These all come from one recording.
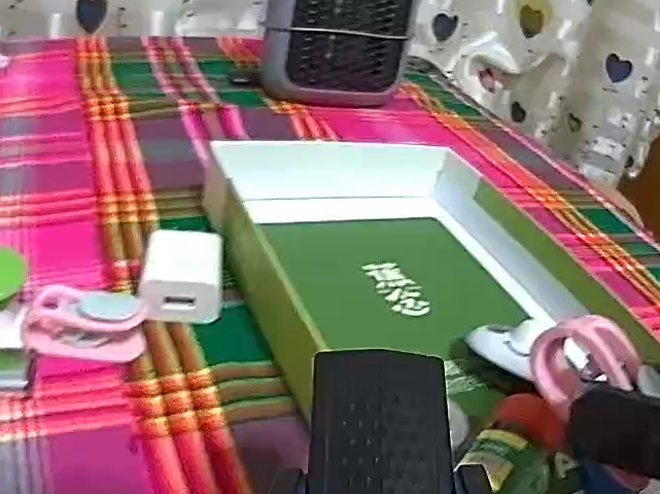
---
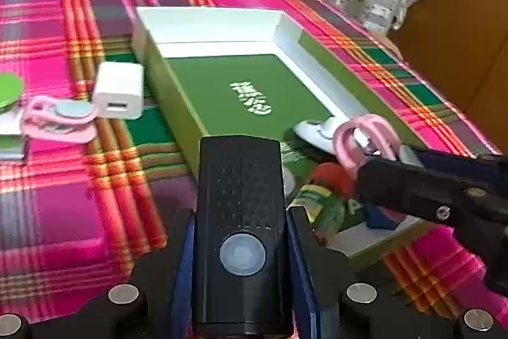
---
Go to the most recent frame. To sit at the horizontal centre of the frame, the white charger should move right.
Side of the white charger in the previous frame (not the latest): left.
